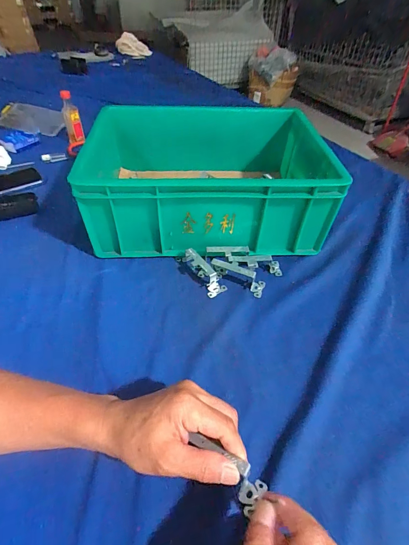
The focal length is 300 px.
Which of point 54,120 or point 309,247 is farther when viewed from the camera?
point 54,120

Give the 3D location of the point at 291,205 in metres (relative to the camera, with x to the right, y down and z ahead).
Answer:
(0.132, -0.101, 0.458)

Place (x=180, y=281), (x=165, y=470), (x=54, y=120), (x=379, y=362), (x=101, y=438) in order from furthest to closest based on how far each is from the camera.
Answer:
(x=54, y=120)
(x=180, y=281)
(x=379, y=362)
(x=101, y=438)
(x=165, y=470)

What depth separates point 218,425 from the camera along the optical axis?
265mm

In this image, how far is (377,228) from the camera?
0.58 metres

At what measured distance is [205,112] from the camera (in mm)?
606

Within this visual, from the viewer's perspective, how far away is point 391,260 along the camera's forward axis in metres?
0.53

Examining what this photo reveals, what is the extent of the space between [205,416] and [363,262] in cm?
40.1

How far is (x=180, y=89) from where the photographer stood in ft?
4.68

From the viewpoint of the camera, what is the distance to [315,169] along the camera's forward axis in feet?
1.69

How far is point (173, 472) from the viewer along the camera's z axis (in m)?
0.25

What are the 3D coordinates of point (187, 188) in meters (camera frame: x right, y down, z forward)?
(-0.023, -0.118, 0.423)

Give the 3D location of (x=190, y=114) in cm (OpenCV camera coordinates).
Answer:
(-2.9, -31.6, 60.5)

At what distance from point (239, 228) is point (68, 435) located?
0.36 metres

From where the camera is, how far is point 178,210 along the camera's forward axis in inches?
17.89

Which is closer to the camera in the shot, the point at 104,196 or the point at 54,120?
the point at 104,196

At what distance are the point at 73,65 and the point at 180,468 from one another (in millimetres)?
1418

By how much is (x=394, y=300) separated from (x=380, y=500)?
280 millimetres

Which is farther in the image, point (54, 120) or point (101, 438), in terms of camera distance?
point (54, 120)

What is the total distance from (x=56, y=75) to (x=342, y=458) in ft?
4.86

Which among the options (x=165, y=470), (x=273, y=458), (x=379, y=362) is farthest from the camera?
(x=379, y=362)

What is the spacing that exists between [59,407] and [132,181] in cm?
28.3

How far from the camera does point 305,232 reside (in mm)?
501
